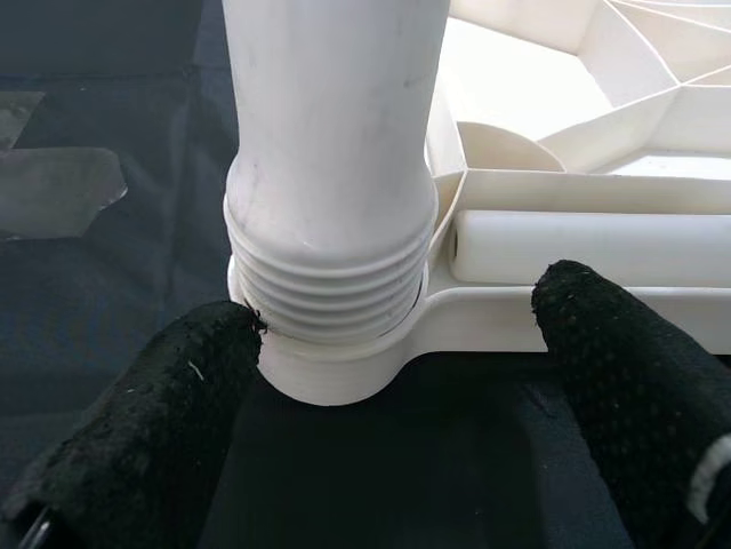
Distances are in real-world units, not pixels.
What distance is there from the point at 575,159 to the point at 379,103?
16.1cm

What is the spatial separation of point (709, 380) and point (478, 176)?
113mm

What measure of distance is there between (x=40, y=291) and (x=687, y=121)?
290 mm

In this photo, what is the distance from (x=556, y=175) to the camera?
16.6cm

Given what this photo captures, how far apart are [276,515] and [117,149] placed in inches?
6.74

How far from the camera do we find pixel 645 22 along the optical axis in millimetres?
277

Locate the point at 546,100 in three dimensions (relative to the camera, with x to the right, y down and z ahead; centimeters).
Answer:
(9.5, -10.3, 26.7)

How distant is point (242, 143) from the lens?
0.297 feet

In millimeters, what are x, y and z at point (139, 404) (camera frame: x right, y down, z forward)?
(-32, 16, 60)

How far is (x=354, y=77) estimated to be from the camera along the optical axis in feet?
0.232

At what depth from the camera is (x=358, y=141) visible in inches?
3.11

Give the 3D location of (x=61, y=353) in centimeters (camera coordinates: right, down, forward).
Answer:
(-10.0, 2.3, 14.2)

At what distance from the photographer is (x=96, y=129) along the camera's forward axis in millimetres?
211

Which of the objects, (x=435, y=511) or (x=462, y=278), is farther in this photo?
(x=462, y=278)

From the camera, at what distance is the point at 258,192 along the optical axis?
91mm

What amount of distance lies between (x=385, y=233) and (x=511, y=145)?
105 mm

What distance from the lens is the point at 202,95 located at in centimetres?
23.4

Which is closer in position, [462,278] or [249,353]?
[249,353]

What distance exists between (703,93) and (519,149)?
0.382 ft

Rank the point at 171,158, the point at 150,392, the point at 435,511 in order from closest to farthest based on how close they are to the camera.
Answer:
the point at 150,392
the point at 435,511
the point at 171,158

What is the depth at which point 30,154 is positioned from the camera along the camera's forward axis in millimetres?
197

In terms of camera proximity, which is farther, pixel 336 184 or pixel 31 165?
pixel 31 165

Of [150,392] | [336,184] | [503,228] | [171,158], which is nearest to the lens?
[150,392]
